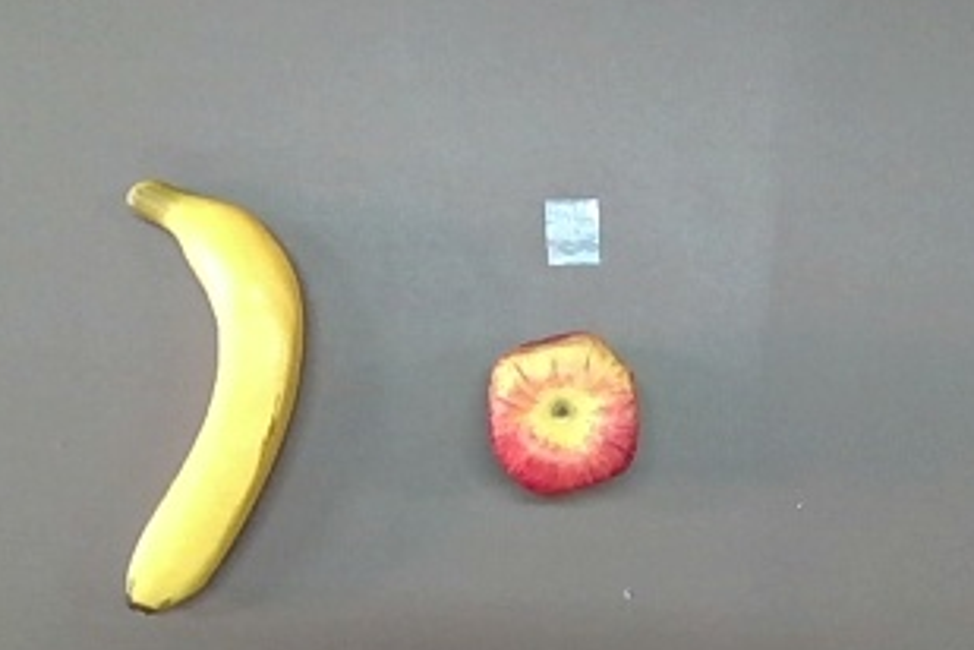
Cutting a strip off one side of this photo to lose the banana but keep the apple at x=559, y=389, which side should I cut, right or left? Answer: left
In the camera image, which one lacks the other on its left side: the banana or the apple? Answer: the banana
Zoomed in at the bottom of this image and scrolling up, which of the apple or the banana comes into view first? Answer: the apple
